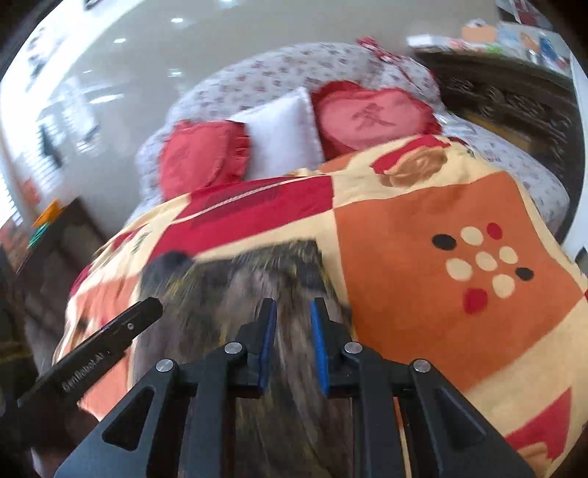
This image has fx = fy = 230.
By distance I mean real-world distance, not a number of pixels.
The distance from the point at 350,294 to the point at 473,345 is 138 mm.
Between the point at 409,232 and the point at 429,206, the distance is 62 mm.
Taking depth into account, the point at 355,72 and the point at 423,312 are 850 mm apart.
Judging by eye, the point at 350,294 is 203 mm from the camera.
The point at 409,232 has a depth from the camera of 229 mm.
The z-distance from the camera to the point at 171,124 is 747 mm.
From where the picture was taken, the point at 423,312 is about 177 mm away.
